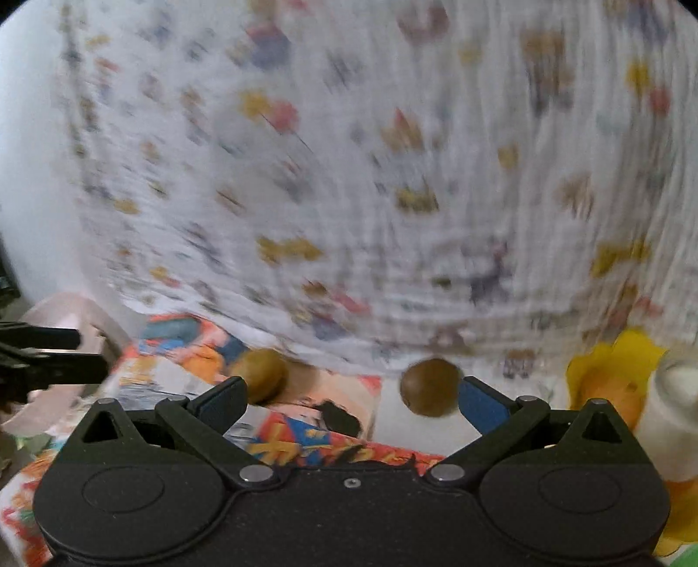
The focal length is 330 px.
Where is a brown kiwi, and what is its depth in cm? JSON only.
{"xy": [430, 382], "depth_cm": 31.2}
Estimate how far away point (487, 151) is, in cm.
20.4
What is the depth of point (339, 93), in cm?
21.8
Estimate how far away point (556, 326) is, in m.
0.262
